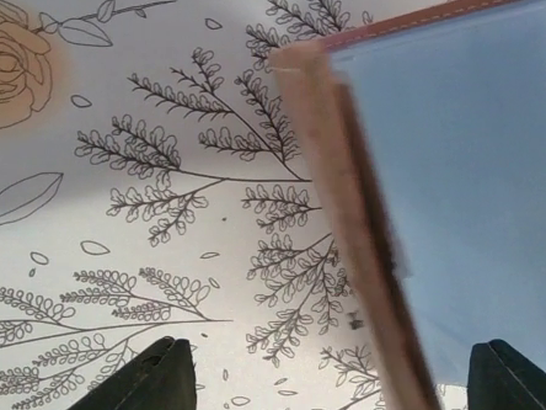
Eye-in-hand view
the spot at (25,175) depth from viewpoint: 5 inches
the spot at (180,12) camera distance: 5 inches
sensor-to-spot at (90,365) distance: 6 inches
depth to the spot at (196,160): 6 inches
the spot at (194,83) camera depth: 5 inches
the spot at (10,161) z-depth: 5 inches
